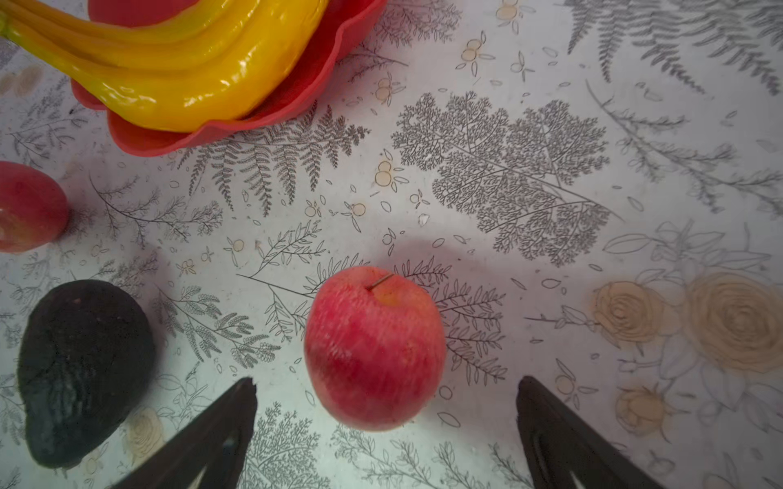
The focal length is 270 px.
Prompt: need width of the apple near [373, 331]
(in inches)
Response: ~2.3 inches

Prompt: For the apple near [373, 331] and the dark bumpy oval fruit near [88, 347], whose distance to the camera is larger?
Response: the dark bumpy oval fruit

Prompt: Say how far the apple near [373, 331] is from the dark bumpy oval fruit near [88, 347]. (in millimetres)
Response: ~163 millimetres

